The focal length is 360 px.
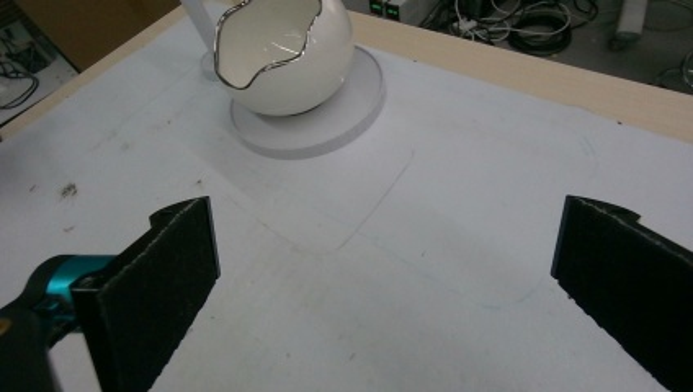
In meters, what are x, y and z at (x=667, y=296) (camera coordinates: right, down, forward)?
(0.058, 0.018, 0.064)

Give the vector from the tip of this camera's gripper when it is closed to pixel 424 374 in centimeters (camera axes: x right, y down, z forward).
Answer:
(4.0, 10.6, 10.9)

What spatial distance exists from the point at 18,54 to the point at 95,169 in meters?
2.020

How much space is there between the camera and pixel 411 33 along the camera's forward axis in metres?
0.451

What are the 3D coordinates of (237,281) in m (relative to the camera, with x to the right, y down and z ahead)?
(-0.086, 0.069, 0.282)

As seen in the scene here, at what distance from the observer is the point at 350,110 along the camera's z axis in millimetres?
345

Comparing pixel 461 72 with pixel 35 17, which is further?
pixel 35 17

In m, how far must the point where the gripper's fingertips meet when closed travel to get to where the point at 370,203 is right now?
0.186

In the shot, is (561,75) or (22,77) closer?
(561,75)

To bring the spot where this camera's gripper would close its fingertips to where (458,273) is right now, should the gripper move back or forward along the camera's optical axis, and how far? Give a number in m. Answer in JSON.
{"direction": "forward", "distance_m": 0.140}

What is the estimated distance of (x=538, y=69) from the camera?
1.229ft

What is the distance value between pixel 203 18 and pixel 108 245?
0.866ft

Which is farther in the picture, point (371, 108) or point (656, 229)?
point (371, 108)

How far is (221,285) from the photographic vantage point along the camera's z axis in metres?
0.283

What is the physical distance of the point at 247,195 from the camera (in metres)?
0.329

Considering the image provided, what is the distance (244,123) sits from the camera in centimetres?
36.5

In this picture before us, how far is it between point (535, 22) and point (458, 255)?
1.480 meters

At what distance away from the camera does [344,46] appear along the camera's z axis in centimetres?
30.5

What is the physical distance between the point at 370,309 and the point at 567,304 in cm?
12.9

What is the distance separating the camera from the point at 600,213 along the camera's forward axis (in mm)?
78

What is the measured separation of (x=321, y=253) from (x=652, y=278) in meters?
0.230

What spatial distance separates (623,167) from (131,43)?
694 mm

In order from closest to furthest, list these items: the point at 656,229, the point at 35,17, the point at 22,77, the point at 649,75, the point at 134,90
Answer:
the point at 656,229 < the point at 134,90 < the point at 649,75 < the point at 35,17 < the point at 22,77

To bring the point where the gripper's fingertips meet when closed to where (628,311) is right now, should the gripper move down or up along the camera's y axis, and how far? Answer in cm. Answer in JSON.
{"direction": "down", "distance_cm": 1.7}

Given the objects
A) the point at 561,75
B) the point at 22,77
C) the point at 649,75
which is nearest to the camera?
the point at 561,75

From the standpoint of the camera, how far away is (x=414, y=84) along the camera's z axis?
1.207 ft

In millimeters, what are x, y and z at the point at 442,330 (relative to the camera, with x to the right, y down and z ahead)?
(63, 89, 234)
